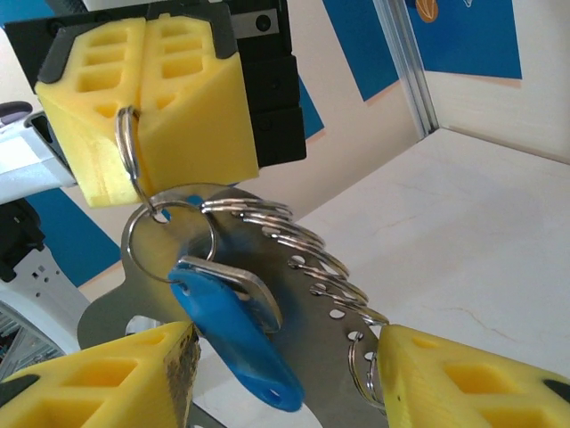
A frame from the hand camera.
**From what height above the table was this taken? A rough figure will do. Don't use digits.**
seventeen inches

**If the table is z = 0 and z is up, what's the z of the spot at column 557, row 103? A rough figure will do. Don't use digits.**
four inches

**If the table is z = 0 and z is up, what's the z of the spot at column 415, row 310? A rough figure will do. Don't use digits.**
zero inches

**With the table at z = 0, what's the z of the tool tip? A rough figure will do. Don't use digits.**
fourteen inches

